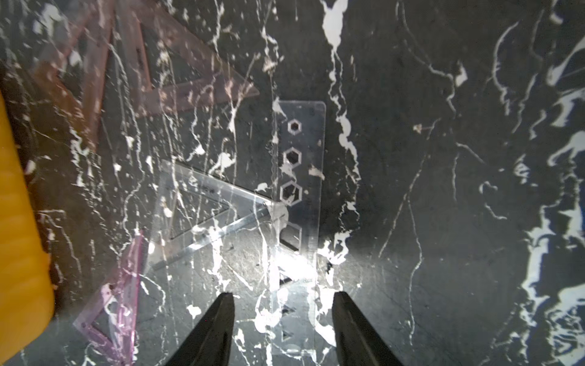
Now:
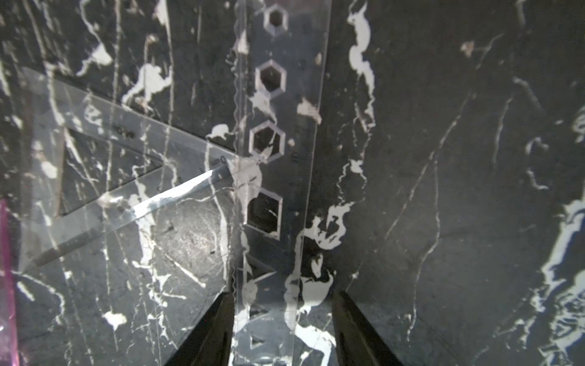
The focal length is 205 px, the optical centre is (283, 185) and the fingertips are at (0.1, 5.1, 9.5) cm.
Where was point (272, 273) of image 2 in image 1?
[297, 281]
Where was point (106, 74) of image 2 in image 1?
[201, 159]
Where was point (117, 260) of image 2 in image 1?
[199, 269]
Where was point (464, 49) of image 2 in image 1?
[415, 129]
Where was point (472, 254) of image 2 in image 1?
[453, 271]
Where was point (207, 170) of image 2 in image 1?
[254, 210]
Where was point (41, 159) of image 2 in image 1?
[164, 206]
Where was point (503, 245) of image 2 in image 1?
[480, 264]
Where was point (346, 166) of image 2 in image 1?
[344, 206]
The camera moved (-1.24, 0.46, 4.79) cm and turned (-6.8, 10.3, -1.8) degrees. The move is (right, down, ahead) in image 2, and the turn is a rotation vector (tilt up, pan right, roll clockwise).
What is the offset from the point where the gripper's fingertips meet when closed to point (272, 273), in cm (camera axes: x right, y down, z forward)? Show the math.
Same point in image 1: (297, 281)
Lens distortion: small, but non-square pixels can throw off triangulation
Estimated depth ≈ 10.0 cm
Right of the camera ≈ -0.6 cm
Down from the camera ≈ 4.0 cm
Offset = (right, down, depth) - fingertips = (-0.6, 4.0, 10.0) - (0.1, 5.1, 9.5) = (-0.7, -1.1, 0.5) cm
Would closing now pinch that exact spot? maybe
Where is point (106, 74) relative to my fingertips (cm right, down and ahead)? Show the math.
Same point in image 1: (201, 159)
Lens distortion: small
With the camera's turn undone = (201, 159) rotated by (6.8, -10.3, 1.8) degrees = (153, 126)
Shift in y = 126 - 74 = 52 px
Pixels from centre = 126 - 185 = -59 px
Depth = (focal length × move down - pixels from centre × move ahead) / shift = (205 × 0.46 - (-59) × 4.79) / 52 = (94.3 - (-282.61)) / 52 = 376.91 / 52 = 7.2 cm
Right of the camera ≈ -6.3 cm
Down from the camera ≈ -3.7 cm
Offset = (right, down, depth) - fingertips = (-6.3, -3.7, 7.2) - (0.1, 5.1, 9.5) = (-6.4, -8.8, -2.3) cm
Would closing now pinch that exact spot? no
